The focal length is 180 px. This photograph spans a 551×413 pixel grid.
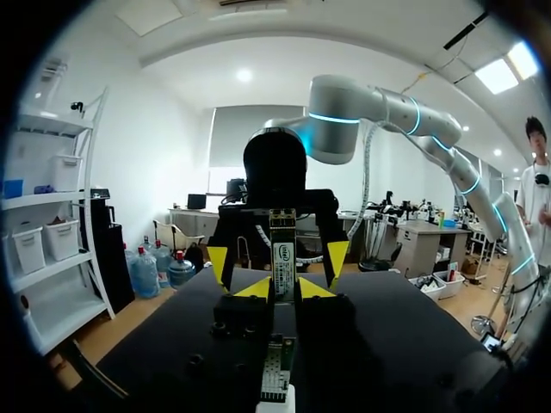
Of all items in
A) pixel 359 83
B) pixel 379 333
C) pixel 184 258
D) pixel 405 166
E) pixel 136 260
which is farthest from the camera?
pixel 405 166

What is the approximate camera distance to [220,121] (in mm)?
2879

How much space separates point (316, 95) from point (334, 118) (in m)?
0.052

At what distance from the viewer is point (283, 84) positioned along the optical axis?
7.013 ft

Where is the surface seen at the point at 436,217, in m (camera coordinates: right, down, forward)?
(2.441, 0.109, 2.129)

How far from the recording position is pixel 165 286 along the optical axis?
4.754 ft

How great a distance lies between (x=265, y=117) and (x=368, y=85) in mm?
2943

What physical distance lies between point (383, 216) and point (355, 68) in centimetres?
191.8

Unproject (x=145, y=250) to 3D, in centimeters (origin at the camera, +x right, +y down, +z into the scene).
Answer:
(-135.0, 39.5, 136.1)

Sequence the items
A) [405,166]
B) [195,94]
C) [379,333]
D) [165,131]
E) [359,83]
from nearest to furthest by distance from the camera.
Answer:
[359,83] < [379,333] < [165,131] < [195,94] < [405,166]

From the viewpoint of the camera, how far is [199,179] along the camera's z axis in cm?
298.5

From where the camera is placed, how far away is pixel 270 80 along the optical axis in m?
2.037

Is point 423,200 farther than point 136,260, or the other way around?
point 423,200

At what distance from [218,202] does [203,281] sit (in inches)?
106.28

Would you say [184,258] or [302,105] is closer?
[184,258]

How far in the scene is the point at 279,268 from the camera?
114mm

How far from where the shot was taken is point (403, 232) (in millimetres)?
1665

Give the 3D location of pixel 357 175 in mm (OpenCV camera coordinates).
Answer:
(1237, -594, 2830)

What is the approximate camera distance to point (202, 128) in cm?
291.1

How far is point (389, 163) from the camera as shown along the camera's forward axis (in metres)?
2.721

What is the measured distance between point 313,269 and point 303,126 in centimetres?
239.6

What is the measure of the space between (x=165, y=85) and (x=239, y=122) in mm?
1488

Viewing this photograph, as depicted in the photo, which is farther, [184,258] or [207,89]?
[207,89]
